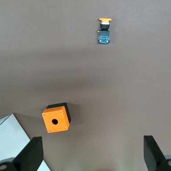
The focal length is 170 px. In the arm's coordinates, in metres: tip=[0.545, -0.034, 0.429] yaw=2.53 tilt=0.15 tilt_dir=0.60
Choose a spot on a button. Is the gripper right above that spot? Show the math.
Button: at (104, 31)
Going straight down, the gripper lands at: (106, 61)
Offset right in the image: about -0.005 m
Offset up in the image: about 0.098 m
Image right, in the arm's axes = (cos(yaw), sin(yaw)) = (cos(2.53), sin(2.53)) = (-0.819, 0.574)
Image up, in the arm's axes = (-sin(yaw), cos(yaw)) = (-0.574, -0.819)
Move = offset right * image right + offset up * image up = -0.005 * (-0.819, 0.574) + 0.098 * (-0.574, -0.819) = (-0.052, -0.083) m
New position = tip + move = (0.545, -0.034) + (-0.052, -0.083) = (0.493, -0.117) m
Distance to move = sqrt((-0.052)^2 + (-0.083)^2) = 0.098 m
Lined up (within 0.02 m)? 0.098 >= 0.02, so no
